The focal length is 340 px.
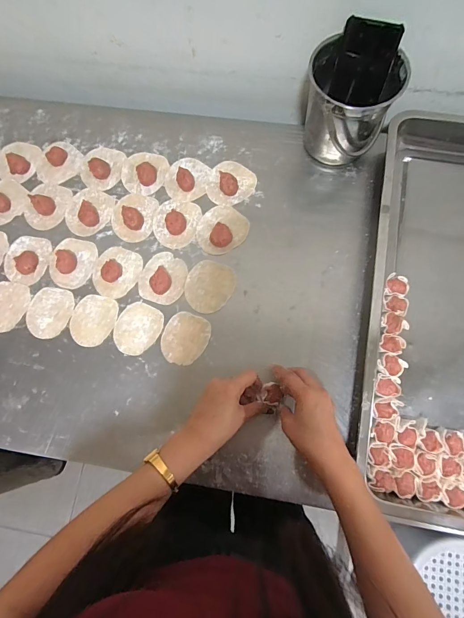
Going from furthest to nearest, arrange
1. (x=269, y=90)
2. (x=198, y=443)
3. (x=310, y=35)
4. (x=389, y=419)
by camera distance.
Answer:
(x=269, y=90) → (x=310, y=35) → (x=389, y=419) → (x=198, y=443)

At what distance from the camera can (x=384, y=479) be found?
0.422 metres

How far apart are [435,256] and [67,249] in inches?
23.34

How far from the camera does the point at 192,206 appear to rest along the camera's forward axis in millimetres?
563

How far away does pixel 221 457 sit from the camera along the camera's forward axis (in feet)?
1.533

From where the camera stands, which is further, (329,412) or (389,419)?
(389,419)

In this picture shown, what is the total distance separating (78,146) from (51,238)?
182mm

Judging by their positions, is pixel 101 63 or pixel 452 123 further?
pixel 101 63

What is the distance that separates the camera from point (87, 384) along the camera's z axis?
49.8cm

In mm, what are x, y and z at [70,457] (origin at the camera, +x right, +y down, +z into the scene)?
(-228, 209, 474)

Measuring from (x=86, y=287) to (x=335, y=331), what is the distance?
39.5cm

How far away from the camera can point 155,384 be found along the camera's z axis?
49.7cm

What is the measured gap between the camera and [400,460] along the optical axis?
1.393 ft

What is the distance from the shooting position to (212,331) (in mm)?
510

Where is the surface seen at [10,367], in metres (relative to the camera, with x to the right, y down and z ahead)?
(-0.337, 0.090, 0.513)

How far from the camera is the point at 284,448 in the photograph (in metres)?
0.464

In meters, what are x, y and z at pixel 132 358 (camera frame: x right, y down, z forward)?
(-0.149, 0.074, 0.505)

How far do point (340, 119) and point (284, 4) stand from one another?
170mm

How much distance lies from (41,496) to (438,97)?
5.151ft

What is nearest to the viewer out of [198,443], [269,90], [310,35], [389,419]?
[198,443]

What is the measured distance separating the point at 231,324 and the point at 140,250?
194 millimetres

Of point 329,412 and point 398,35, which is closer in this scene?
point 329,412

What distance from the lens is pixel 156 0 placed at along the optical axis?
50.9cm
